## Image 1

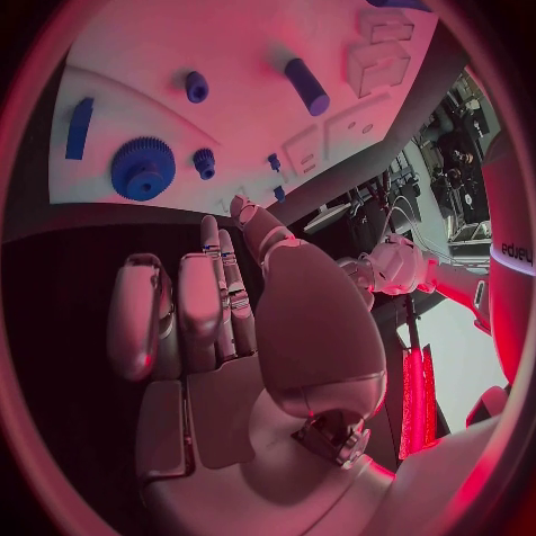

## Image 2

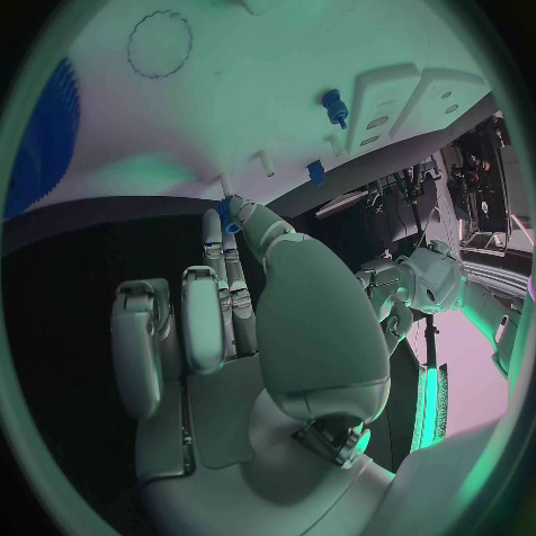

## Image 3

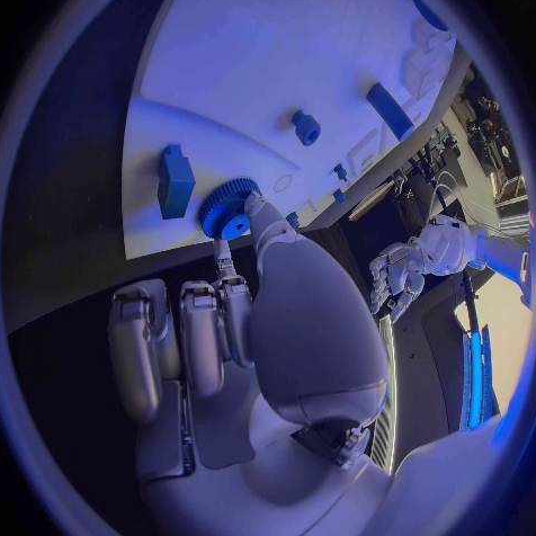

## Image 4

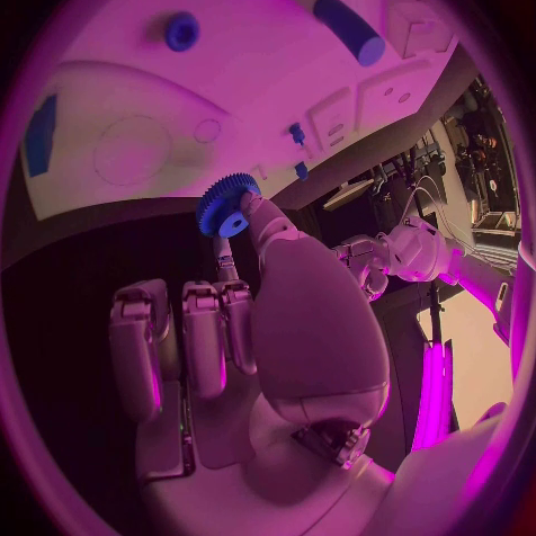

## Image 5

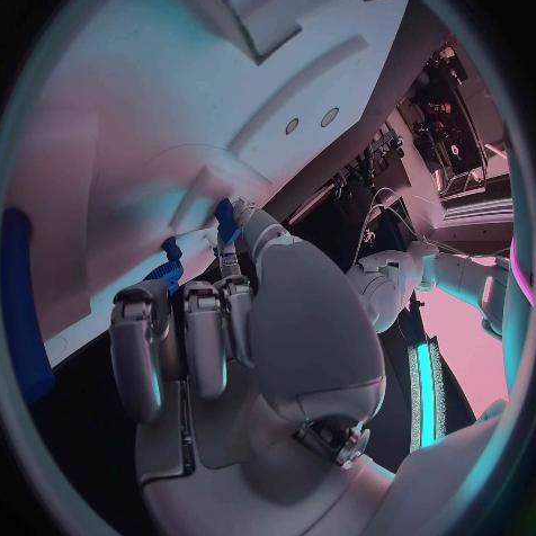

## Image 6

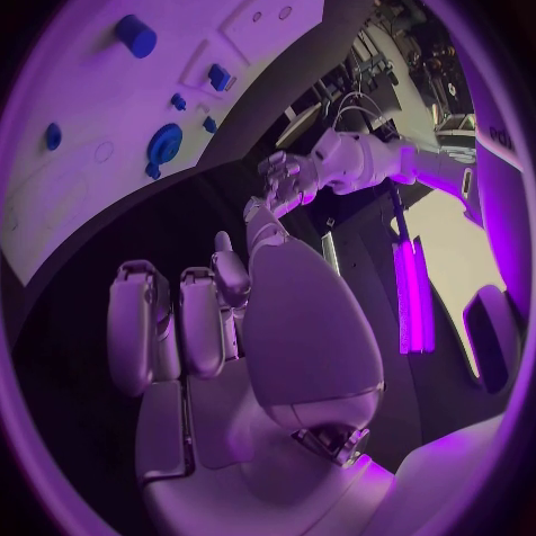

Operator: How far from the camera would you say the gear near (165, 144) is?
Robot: Maybe 16.1 centimetres.
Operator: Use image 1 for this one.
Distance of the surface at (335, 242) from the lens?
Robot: Roughly 248.7 centimetres from the viewpoint.
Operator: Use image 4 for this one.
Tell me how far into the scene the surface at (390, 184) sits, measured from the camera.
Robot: Its depth is about 108.5 centimetres.
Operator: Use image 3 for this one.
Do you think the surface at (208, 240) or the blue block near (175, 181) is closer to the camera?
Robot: The blue block near (175, 181), it seems.
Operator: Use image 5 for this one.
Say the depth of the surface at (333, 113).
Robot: Close to 10.5 centimetres.
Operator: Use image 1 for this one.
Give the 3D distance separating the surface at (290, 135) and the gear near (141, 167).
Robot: Estimated: 17.4 centimetres.
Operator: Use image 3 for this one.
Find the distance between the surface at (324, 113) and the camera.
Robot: Roughly 8.4 centimetres.
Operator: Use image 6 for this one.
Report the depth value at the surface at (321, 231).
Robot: The depth is 335.9 centimetres.
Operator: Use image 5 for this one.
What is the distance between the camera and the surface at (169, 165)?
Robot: It's about 6.1 centimetres away.
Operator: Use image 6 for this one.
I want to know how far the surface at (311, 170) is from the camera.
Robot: Roughly 26.0 centimetres from the viewpoint.
